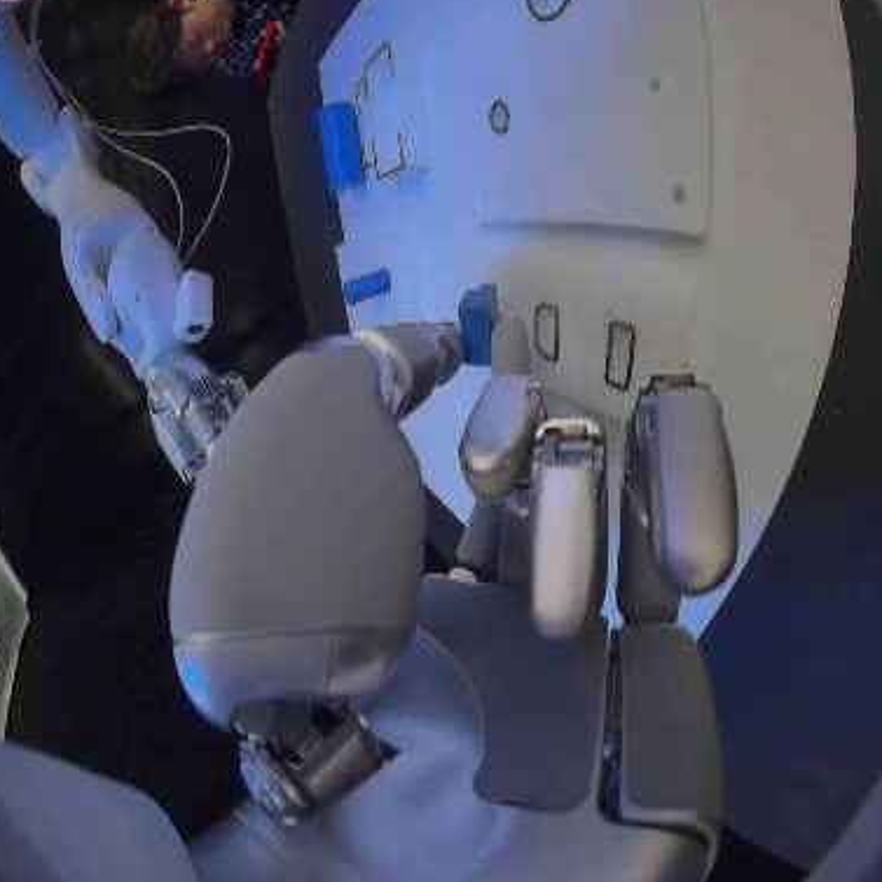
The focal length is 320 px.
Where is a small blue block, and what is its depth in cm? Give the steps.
Location: (340, 136)
Edges: (333, 103), (347, 186)
Size in the image = √((347 − 333)² + (186 − 103)²) = 84 px
Physical size ≈ 6.0 cm
Depth = focal length × physical size ÷ size in the image = 320 × 6.0 ÷ 84 = 22.9 cm
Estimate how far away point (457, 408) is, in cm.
25.0
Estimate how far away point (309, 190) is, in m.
0.386
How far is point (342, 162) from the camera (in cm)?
22.7
